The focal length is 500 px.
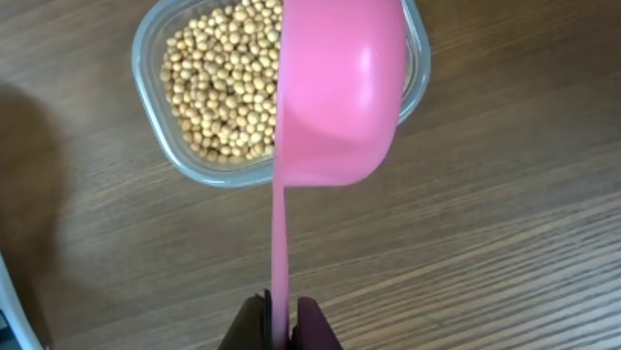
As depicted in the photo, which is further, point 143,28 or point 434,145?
point 434,145

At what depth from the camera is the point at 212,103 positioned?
0.284 m

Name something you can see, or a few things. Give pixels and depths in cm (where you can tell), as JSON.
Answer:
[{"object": "stiff pink scoop", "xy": [341, 65]}, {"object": "soybeans", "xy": [218, 80], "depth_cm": 28.4}]

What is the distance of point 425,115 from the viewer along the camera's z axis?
1.129 ft

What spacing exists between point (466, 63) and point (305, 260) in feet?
0.574

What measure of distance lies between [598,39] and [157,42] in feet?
0.945

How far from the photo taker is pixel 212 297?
0.360 metres

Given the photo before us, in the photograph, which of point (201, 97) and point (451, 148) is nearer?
point (201, 97)

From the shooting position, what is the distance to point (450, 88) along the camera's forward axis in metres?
0.342

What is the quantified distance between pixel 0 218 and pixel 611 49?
447 mm

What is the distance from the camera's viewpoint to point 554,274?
13.92 inches

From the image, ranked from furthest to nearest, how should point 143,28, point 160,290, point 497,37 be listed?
point 160,290, point 497,37, point 143,28

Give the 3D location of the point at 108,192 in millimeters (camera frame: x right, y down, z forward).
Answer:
(-147, 13, 354)

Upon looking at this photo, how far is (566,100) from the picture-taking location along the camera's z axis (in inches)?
13.44

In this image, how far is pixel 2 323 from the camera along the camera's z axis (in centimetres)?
34.4

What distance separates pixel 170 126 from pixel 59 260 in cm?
16.0

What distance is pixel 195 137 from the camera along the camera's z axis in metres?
0.288

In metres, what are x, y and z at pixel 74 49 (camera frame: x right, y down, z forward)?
(-0.171, -0.090, 0.344)
